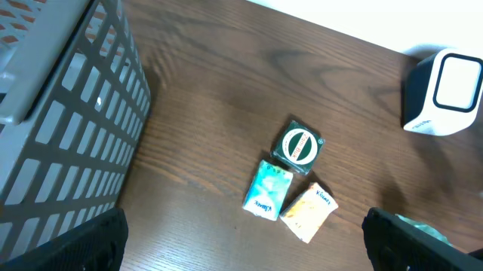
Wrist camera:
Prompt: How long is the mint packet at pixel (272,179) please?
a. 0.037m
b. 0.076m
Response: b. 0.076m

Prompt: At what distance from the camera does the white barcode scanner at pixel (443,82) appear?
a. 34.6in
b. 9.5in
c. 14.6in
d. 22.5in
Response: c. 14.6in

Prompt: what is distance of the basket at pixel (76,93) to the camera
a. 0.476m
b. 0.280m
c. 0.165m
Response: c. 0.165m

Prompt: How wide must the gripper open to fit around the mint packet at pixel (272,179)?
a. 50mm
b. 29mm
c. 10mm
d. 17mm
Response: a. 50mm

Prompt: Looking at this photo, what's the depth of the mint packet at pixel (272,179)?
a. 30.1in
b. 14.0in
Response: b. 14.0in

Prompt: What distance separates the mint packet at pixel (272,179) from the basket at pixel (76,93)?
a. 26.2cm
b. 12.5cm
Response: a. 26.2cm

